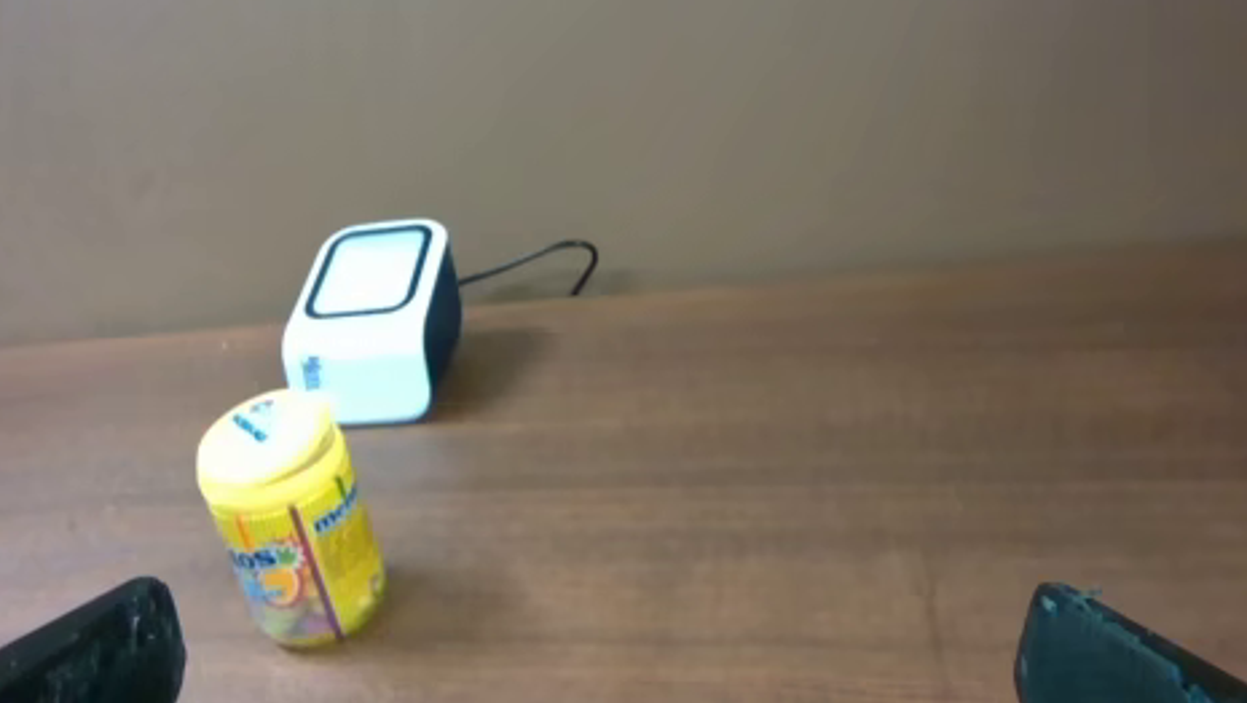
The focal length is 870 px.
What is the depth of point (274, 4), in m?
0.598
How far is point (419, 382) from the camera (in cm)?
50.6
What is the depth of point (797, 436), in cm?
44.6
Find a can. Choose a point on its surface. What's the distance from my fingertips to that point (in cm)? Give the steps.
Where the fingertips would meet: pixel (598, 623), depth: about 9.5 cm
Can: pixel (277, 481), depth: about 32.6 cm
Ahead = object depth - fingertip depth = 32.6 - 9.5 = 23.1 cm
Right of the fingertips: about -12.1 cm
Down from the fingertips: about 3.2 cm
Total distance = sqrt(ahead^2 + right^2 + down^2) = sqrt(23.1^2 + (-12.1)^2 + 3.2^2) = 26.3 cm
